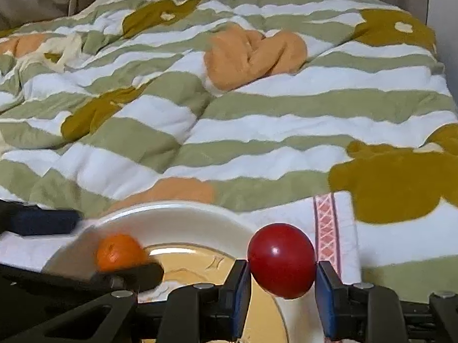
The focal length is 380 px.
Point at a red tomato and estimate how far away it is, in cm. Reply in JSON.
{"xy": [281, 258], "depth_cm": 13.4}
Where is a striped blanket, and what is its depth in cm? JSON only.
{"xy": [251, 102], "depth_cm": 70.3}
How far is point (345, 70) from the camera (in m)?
0.725
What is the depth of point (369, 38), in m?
0.813
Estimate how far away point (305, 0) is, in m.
0.998
